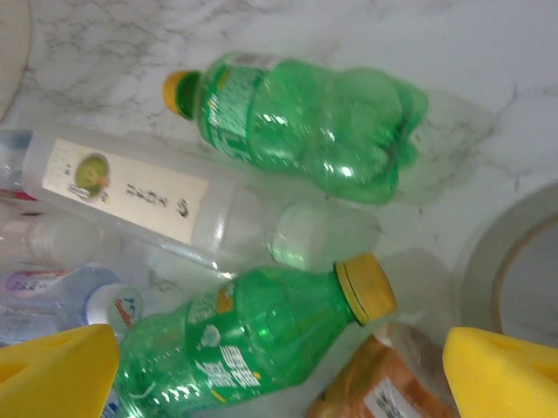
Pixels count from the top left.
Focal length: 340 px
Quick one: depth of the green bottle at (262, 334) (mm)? Somewhere near 148 mm.
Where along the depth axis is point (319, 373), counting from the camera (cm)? Depth: 19.4 cm.
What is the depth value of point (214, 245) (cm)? It's 16.7 cm away.
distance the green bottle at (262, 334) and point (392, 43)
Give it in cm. 17.7 cm
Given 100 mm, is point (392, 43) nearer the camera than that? No.
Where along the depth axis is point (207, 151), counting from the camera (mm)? Its depth is about 242 mm.
